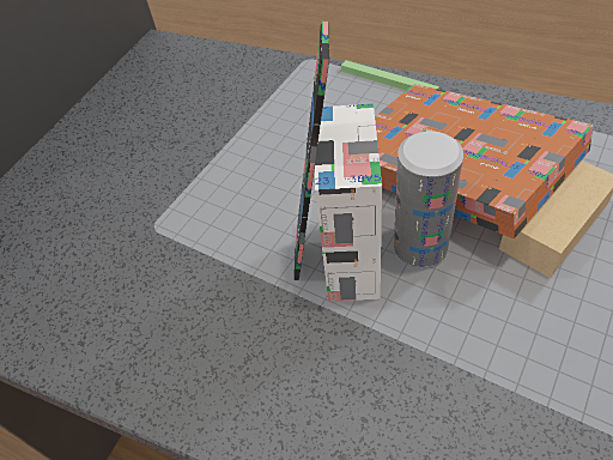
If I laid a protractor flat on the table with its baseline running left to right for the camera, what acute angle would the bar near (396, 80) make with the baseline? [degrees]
About 33 degrees

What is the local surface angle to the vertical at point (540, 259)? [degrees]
About 0 degrees

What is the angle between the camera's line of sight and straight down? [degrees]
About 39 degrees

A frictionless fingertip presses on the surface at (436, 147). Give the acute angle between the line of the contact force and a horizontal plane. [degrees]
About 90 degrees

